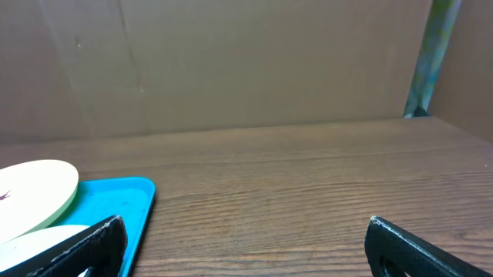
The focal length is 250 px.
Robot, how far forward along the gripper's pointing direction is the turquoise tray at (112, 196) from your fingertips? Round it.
25 cm
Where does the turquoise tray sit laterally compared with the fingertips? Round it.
Left 22 cm
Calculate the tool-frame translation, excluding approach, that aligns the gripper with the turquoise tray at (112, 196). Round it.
Left 22 cm, then down 18 cm
